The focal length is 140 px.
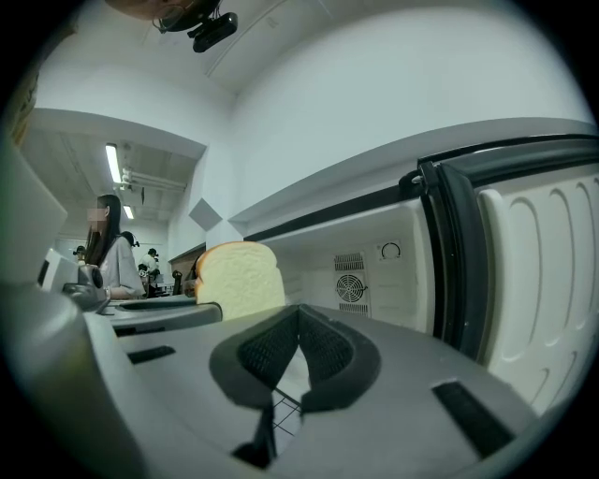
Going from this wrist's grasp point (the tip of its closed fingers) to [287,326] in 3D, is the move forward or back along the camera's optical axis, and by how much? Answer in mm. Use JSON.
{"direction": "back", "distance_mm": 22}

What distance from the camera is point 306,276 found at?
48.3cm

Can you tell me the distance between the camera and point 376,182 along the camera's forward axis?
49.2cm

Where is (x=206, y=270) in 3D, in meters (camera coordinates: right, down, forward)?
(-0.089, 0.031, 0.119)

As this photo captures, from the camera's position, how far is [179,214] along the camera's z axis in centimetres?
242.2

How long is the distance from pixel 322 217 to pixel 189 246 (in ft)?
6.884

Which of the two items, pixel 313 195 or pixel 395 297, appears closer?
pixel 395 297

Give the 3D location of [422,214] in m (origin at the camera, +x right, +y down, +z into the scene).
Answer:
(0.133, -0.026, 0.125)

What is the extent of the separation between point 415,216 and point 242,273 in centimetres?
20.1

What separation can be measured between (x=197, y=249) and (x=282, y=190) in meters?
1.634

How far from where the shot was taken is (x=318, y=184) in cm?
58.5

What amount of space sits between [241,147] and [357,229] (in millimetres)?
1029

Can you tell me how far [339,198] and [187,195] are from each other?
8.704 ft

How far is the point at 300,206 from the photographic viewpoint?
2.324ft

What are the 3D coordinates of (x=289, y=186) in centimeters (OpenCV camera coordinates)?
(-4.4, -21.7, 57.3)

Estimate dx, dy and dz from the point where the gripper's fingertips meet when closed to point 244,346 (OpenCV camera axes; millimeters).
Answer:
(-19, -3, -53)

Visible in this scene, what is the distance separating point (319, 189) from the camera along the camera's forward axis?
0.625 metres

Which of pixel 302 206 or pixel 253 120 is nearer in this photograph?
pixel 302 206

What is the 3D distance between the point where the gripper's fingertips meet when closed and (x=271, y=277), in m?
0.061

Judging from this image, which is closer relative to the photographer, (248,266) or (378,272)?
(248,266)

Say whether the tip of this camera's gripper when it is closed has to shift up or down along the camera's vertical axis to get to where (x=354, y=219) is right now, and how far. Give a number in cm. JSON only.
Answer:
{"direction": "up", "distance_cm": 7.8}

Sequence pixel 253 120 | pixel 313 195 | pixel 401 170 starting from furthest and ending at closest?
pixel 253 120
pixel 313 195
pixel 401 170

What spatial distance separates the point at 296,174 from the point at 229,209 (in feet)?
1.846

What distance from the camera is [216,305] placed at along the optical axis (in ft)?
0.371

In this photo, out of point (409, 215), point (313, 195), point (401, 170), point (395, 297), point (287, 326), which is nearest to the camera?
point (287, 326)

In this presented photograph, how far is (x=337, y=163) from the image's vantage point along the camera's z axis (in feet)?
1.451

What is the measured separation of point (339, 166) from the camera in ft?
1.507
